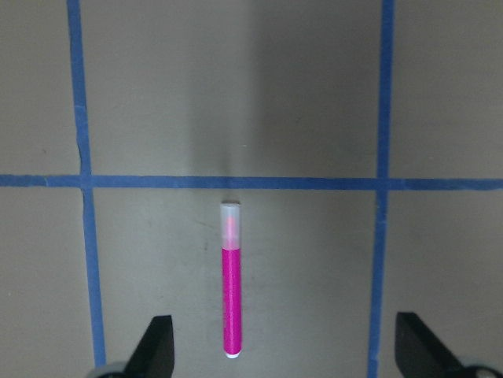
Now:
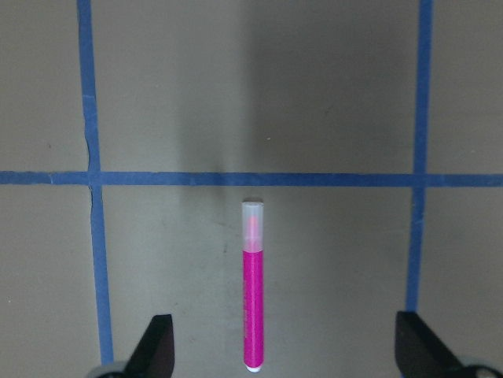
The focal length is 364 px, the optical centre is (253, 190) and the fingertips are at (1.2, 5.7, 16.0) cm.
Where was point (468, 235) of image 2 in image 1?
[426, 234]
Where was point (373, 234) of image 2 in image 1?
[341, 233]
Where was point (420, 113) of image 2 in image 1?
[382, 123]
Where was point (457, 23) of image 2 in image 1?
[415, 41]
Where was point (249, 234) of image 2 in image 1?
[227, 233]
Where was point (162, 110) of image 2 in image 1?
[147, 119]
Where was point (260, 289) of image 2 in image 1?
[238, 284]
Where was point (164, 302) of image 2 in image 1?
[151, 296]
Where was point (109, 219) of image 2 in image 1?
[100, 218]
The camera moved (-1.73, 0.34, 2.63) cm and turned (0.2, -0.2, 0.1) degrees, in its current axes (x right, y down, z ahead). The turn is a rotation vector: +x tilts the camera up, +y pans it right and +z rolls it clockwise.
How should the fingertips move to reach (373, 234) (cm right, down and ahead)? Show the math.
Same point in image 1: (341, 233)
Lens distortion: small
With the camera's turn undone = (341, 233) rotated by (-0.2, 0.2, -0.1) degrees = (342, 234)
Shift in x = 342 − 373 = -31 px
Pixels from centre = 342 − 253 = 89 px
Depth = (focal length × move right − pixels from centre × move ahead) ÷ shift = (364 × (-1.73) − 89 × 2.63) ÷ (-31) = (-629.72 − 234.07) ÷ (-31) = -863.79 ÷ (-31) = 27.9 cm
Right of the camera = (x − centre x) × depth ÷ focal length = (373 − 253) × 27.9 ÷ 364 = 9.2 cm
Down from the camera = (y − centre y) × depth ÷ focal length = (234 − 190) × 27.9 ÷ 364 = 3.4 cm
From the fingertips = (right, down, depth) − fingertips = (9.2, 3.4, 27.9) − (1.2, 5.7, 16.0) = (8.0, -2.3, 11.9) cm
Between the fingers? no
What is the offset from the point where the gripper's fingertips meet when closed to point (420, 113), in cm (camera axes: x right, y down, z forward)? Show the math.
Same point in image 1: (382, 123)
Lens distortion: small
With the camera's turn undone = (382, 123) rotated by (-0.2, 0.2, -0.1) degrees = (383, 124)
Shift in x = 383 − 420 = -37 px
Pixels from centre = 383 − 253 = 130 px
Depth = (focal length × move right − pixels from centre × move ahead) ÷ shift = (364 × (-1.73) − 130 × 2.63) ÷ (-37) = (-629.72 − 341.9) ÷ (-37) = -971.62 ÷ (-37) = 26.3 cm
Right of the camera = (x − centre x) × depth ÷ focal length = (420 − 253) × 26.3 ÷ 364 = 12.1 cm
Down from the camera = (y − centre y) × depth ÷ focal length = (113 − 190) × 26.3 ÷ 364 = -5.6 cm
From the fingertips = (right, down, depth) − fingertips = (12.1, -5.6, 26.3) − (1.2, 5.7, 16.0) = (10.9, -11.3, 10.3) cm
Between the fingers? no
